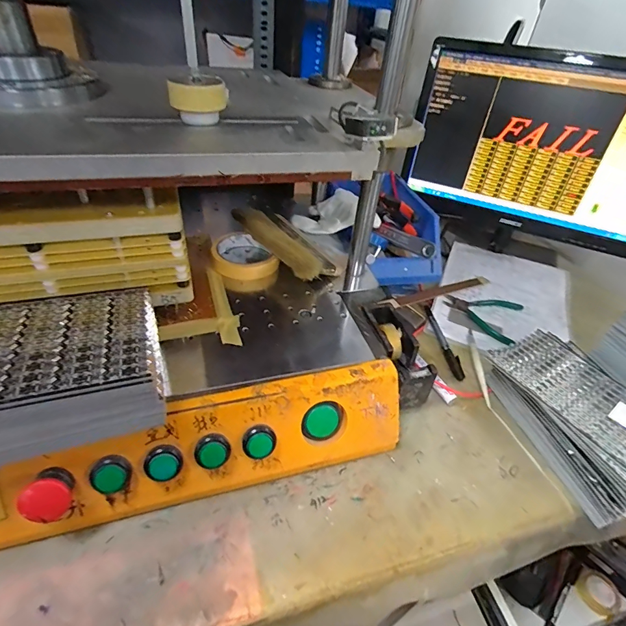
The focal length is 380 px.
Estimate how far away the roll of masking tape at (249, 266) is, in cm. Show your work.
Edge pixels: (211, 262), (279, 262)
Real size across the view ≈ 9.7 cm
Size in pixels = 279 - 211 = 68 px
Distance from the camera = focal length * real size / size in pixels = 380 * 9.7 / 68 = 54.2 cm
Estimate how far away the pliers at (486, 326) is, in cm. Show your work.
Edge pixels: (449, 295), (517, 311)
Real size across the view ≈ 11.5 cm
Size in pixels = sqrt((517 - 449)^2 + (311 - 295)^2) = 70 px
Distance from the camera = focal length * real size / size in pixels = 380 * 11.5 / 70 = 62.4 cm
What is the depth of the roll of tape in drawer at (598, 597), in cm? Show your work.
Edge pixels: (581, 573), (616, 614)
Real size across the view ≈ 7.3 cm
Size in pixels = sqrt((616 - 581)^2 + (614 - 573)^2) = 54 px
Distance from the camera = focal length * real size / size in pixels = 380 * 7.3 / 54 = 51.4 cm
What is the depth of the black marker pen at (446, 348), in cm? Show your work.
Edge pixels: (425, 305), (462, 381)
Real size across the view ≈ 12.4 cm
Size in pixels = sqrt((462 - 425)^2 + (381 - 305)^2) = 85 px
Distance from the camera = focal length * real size / size in pixels = 380 * 12.4 / 85 = 55.4 cm
